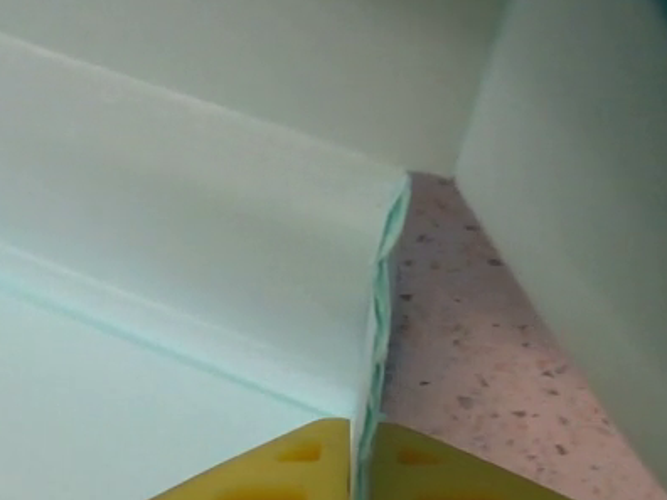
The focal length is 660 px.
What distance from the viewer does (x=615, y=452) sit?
17.4 centimetres

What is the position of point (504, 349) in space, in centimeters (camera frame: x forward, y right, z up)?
(18.1, 4.7, -2.7)

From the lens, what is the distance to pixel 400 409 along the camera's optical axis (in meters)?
0.183

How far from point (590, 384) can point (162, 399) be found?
0.398 feet

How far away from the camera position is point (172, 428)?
0.641ft

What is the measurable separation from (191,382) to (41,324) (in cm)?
5.2

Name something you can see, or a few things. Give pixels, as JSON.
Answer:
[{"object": "box wall", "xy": [378, 308]}]

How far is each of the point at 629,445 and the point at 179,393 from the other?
12.6cm

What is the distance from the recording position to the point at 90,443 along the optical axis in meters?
0.197

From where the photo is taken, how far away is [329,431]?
3.45 inches

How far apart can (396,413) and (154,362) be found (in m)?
0.074

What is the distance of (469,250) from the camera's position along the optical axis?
186 mm

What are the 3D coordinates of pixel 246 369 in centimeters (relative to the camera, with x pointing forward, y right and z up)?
(19.3, -2.5, -3.4)

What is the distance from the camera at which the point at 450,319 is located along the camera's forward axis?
7.26 inches

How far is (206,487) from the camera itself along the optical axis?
73mm
